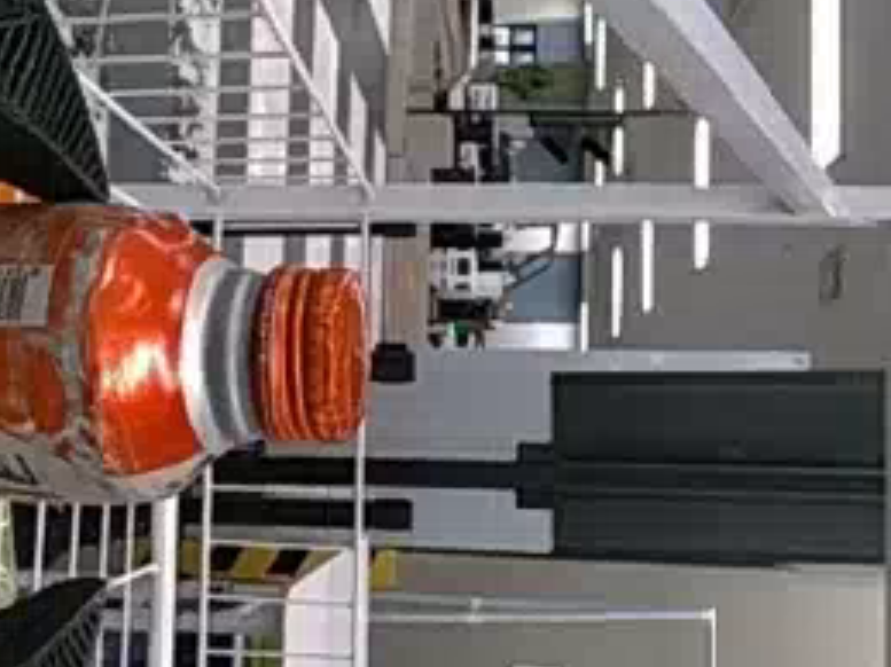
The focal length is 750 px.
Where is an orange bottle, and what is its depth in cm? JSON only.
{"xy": [36, 355], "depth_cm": 13.0}
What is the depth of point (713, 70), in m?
0.204
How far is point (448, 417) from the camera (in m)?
2.177
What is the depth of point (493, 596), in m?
1.966
